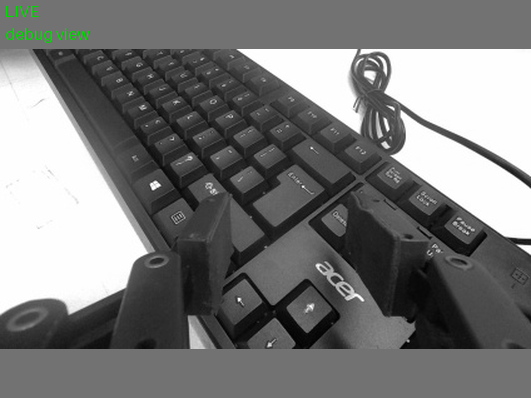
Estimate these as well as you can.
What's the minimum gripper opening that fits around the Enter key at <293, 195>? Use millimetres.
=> 20 mm
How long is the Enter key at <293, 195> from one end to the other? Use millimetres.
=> 35 mm
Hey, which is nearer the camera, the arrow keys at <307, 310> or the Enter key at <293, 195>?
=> the arrow keys
